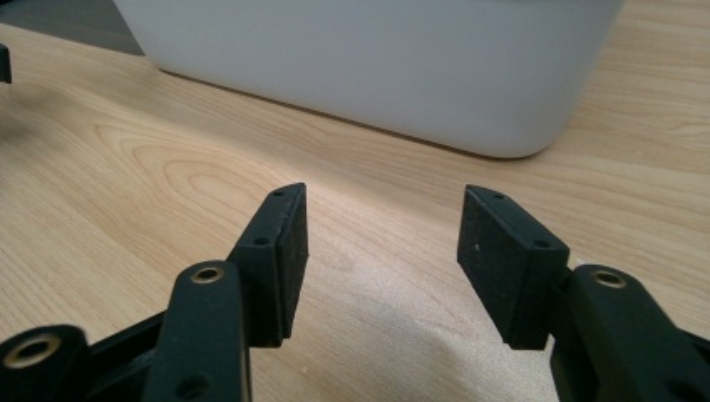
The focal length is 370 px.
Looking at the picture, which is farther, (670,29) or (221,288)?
(670,29)

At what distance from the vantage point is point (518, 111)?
149 mm

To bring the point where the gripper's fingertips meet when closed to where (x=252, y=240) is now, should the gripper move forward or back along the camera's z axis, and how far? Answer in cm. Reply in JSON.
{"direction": "back", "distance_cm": 3.9}

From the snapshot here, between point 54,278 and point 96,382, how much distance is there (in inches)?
5.07

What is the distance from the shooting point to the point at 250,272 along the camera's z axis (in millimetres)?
72

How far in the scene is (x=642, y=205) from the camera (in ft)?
0.496

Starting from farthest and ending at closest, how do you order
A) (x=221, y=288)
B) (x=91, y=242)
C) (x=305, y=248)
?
1. (x=91, y=242)
2. (x=305, y=248)
3. (x=221, y=288)

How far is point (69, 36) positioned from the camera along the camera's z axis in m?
0.346

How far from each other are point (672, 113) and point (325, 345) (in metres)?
0.212

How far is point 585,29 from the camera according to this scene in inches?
4.83

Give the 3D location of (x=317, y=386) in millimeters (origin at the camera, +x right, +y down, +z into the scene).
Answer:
(-12, 59, 116)

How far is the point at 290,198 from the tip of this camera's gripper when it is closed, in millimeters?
32

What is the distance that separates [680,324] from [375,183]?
0.122 metres

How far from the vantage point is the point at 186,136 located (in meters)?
0.216

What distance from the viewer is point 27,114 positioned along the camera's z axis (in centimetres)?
25.1

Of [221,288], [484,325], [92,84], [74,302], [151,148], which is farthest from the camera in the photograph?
[92,84]

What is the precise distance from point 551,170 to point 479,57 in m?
0.067

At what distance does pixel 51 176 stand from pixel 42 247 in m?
0.055

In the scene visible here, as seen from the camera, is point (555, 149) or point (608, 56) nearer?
point (555, 149)

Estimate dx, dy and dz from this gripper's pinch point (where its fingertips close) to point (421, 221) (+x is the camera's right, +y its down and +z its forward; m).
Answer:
(0.020, 0.003, 0.044)

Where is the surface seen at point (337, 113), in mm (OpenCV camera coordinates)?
(-9, -49, 204)

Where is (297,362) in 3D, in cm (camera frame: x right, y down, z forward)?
(-1.9, 5.4, 12.2)

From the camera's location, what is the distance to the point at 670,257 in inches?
5.28

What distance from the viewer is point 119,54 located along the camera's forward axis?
1.001 feet

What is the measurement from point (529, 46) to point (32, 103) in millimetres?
325

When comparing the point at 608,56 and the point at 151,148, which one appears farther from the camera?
the point at 608,56

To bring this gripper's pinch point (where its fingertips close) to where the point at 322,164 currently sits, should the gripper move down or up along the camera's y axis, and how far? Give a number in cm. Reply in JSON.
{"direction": "up", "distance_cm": 2.5}
